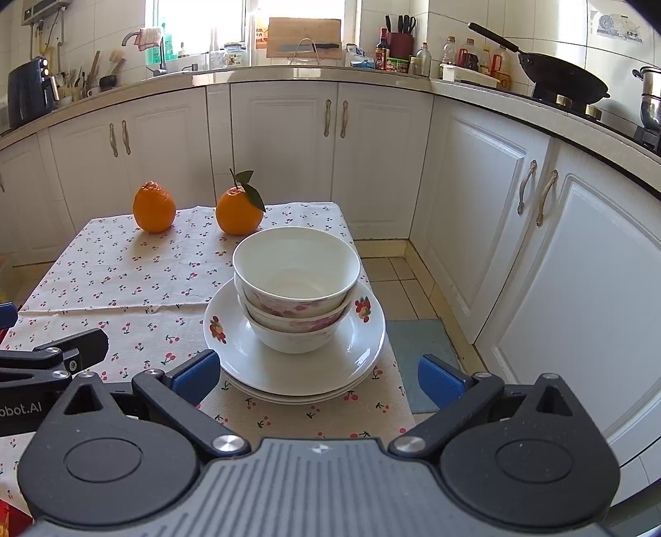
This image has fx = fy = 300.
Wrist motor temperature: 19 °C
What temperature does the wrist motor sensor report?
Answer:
The wrist motor sensor reports a temperature of 19 °C.
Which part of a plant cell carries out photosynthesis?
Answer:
Photosynthesis takes place in the chloroplasts.
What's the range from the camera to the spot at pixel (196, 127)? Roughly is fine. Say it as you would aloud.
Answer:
thirty-eight inches
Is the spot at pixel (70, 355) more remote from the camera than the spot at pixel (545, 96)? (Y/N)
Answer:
N
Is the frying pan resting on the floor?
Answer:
No, it is not.
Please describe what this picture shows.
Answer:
The picture shows a gripper in front of a table with a floral tablecloth, on which stacked bowls and plates sit near two oranges, in a kitchen with white cabinets.
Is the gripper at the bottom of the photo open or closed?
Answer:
The gripper is open.
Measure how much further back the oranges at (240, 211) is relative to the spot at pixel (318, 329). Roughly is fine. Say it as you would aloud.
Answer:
nine inches
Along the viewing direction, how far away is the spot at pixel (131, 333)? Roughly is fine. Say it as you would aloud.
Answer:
thirteen inches
